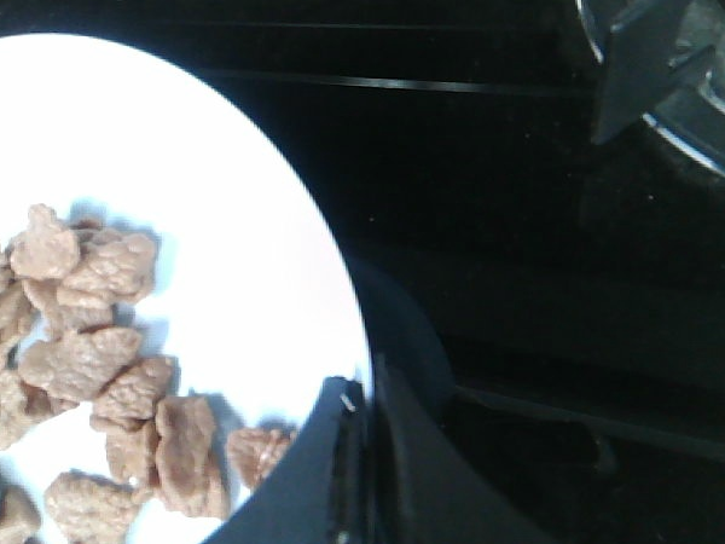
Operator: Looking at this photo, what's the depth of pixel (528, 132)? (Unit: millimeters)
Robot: 182 millimeters
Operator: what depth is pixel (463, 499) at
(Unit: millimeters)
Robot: 73 millimeters
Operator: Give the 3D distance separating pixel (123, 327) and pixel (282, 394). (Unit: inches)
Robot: 2 inches
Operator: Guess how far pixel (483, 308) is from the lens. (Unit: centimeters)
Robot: 17 centimeters
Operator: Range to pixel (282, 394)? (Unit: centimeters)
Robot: 14 centimeters
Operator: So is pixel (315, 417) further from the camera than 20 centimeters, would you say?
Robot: No
